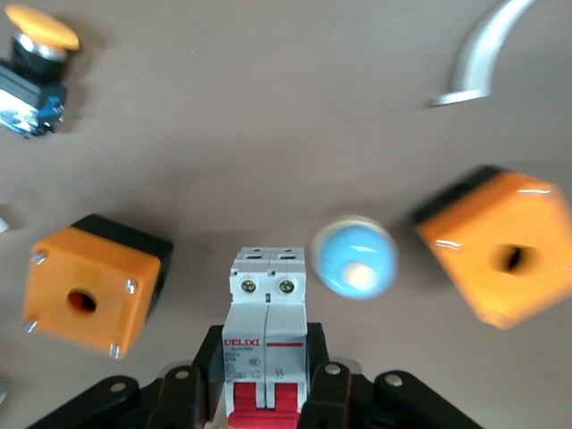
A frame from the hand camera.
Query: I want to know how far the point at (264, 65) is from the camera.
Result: The point at (264, 65) sits about 246 mm away.
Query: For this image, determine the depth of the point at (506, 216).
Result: 210 mm or so.
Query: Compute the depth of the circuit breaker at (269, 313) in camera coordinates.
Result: Around 156 mm.
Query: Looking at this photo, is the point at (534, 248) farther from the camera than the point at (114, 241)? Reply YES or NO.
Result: NO
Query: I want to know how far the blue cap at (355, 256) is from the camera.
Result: The camera is 250 mm from the blue cap at (355, 256).
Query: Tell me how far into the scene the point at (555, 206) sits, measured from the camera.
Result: It's roughly 207 mm from the lens.
